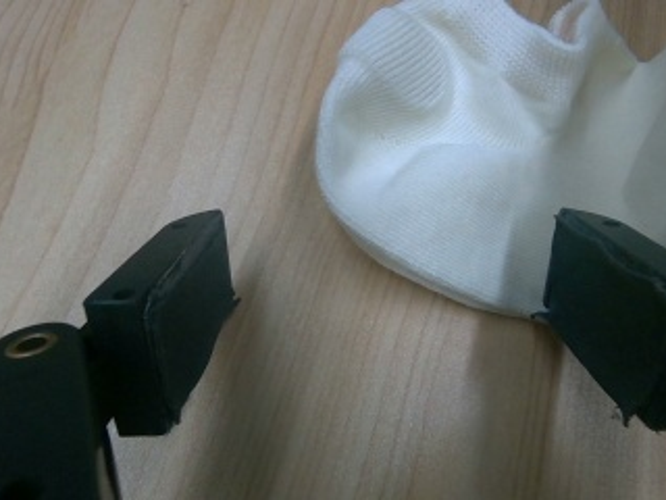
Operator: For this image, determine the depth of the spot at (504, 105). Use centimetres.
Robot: 10.6
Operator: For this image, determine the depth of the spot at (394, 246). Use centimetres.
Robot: 9.5
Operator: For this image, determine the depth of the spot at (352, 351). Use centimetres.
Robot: 10.0
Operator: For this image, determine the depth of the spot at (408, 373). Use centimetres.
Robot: 9.8
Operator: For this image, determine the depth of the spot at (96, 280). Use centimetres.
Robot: 10.7
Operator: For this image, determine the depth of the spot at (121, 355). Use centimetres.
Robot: 6.5
